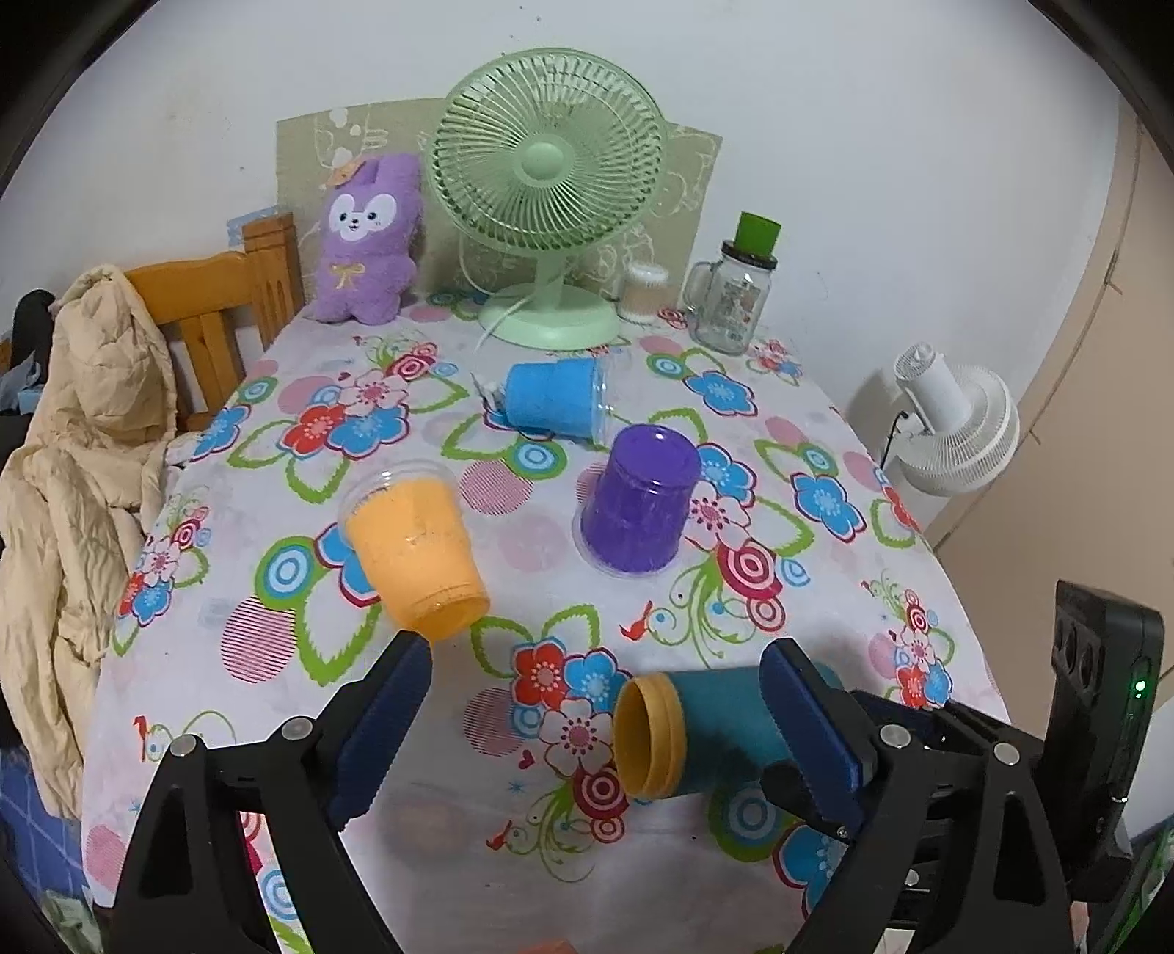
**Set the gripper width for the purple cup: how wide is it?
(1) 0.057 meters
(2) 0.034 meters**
(1) 0.057 meters

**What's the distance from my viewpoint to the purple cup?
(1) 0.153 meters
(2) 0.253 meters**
(2) 0.253 meters

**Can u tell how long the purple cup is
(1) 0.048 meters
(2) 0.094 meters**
(2) 0.094 meters

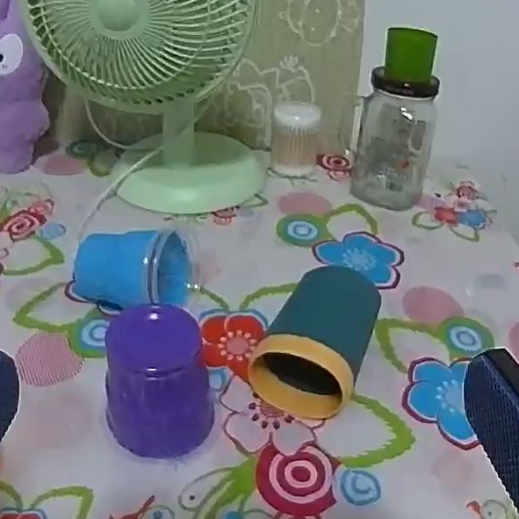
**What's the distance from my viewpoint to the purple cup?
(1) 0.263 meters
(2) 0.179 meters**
(1) 0.263 meters

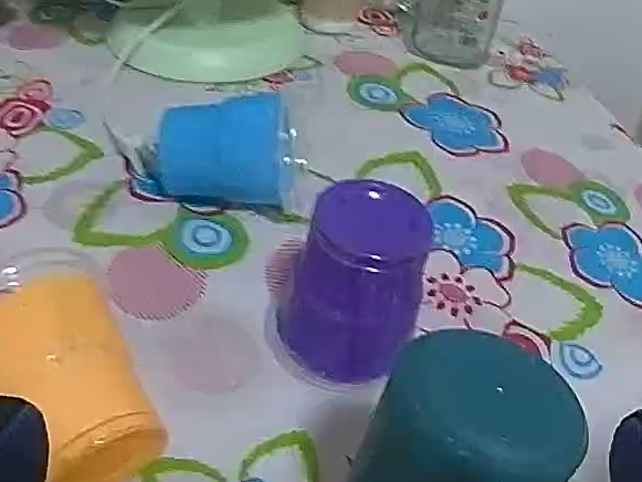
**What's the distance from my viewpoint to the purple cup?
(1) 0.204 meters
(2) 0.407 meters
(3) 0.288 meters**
(3) 0.288 meters

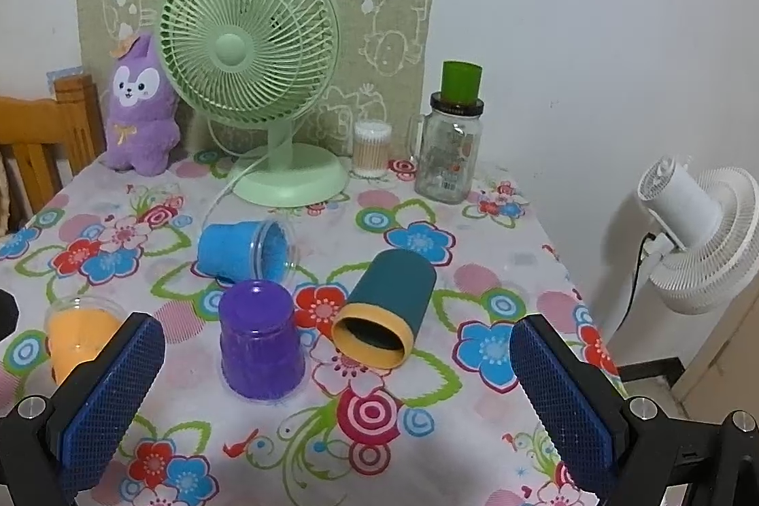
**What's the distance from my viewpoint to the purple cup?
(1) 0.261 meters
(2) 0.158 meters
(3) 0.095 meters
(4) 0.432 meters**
(1) 0.261 meters

